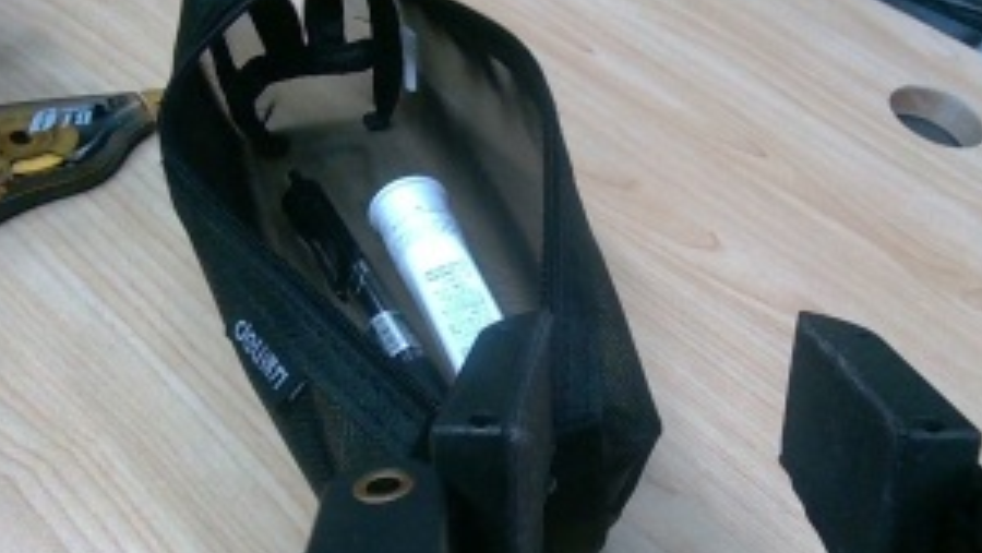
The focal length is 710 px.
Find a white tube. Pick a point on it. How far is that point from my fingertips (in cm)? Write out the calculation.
Where the fingertips would meet: at (657, 381), depth ≈ 11.2 cm
White tube: at (436, 269), depth ≈ 21.1 cm
Forward = object depth - fingertip depth = 21.1 - 11.2 = 9.9 cm
Right of the fingertips ≈ -5.7 cm
Down from the fingertips ≈ -2.7 cm
Distance = √(forward² + right² + down²) = √(9.9² + (-5.7)² + (-2.7)²) = 11.7 cm
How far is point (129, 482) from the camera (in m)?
0.182
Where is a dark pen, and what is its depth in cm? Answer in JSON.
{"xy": [342, 269], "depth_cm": 22.4}
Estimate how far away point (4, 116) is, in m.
0.233
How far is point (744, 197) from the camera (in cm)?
29.0
